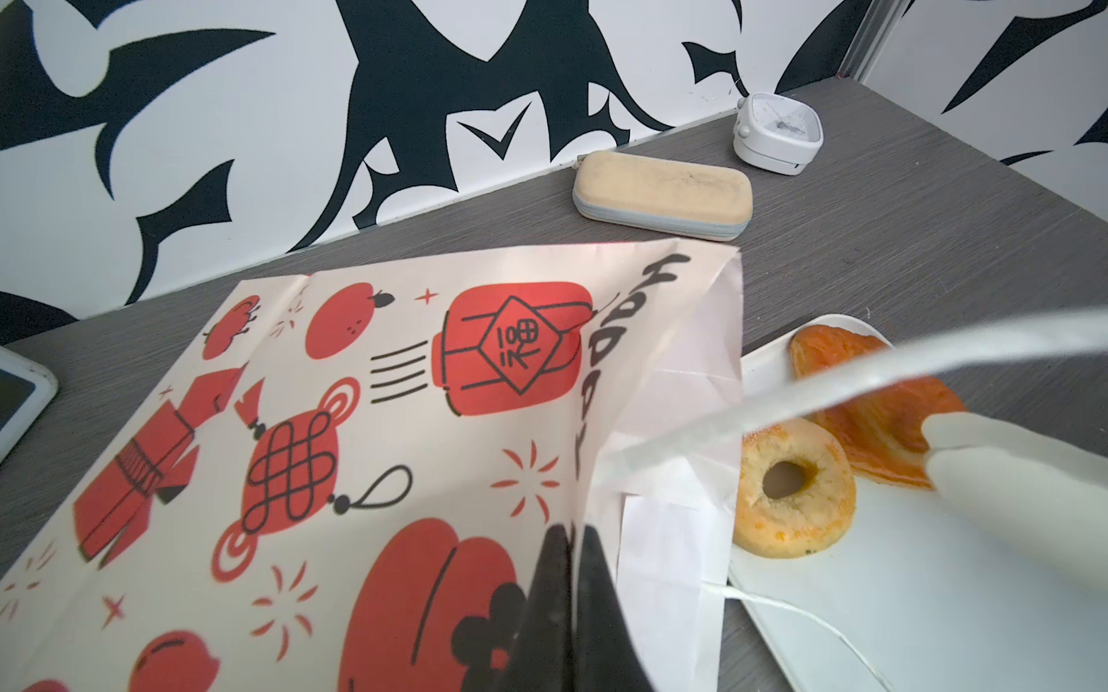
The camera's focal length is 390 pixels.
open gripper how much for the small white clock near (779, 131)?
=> 9.5 centimeters.
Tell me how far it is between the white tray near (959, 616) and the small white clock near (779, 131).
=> 42.3 centimeters.
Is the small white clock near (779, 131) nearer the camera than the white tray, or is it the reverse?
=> The white tray.
